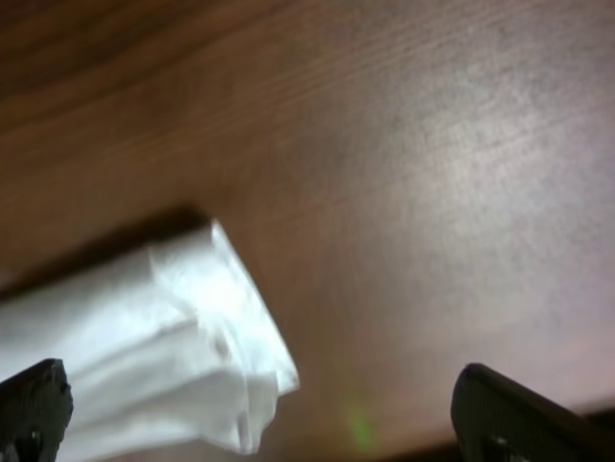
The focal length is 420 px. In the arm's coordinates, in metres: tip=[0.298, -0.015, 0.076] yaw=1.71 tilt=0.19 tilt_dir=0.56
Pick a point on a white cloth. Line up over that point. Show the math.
White cloth: pixel (155, 326)
Where the gripper would land: (245, 195)
Offset right in the picture ≈ -0.045 m
Offset up in the picture ≈ -0.070 m
Picture right, in the arm's axes = (cos(yaw), sin(yaw)) = (cos(1.71), sin(1.71)) = (-0.139, 0.990)
Picture up, in the arm's axes = (-sin(yaw), cos(yaw)) = (-0.990, -0.139)
Move = offset right · picture right + offset up · picture up = -0.045 · (-0.139, 0.990) + (-0.070) · (-0.990, -0.139) = (0.076, -0.035) m
Goal = tip + move = (0.298, -0.015) + (0.076, -0.035) = (0.374, -0.050) m
Length of the move = √(0.076² + (-0.035)²) = 0.084 m
Lined up before moving (within 0.02 m)? 0.084 ≥ 0.02, so no
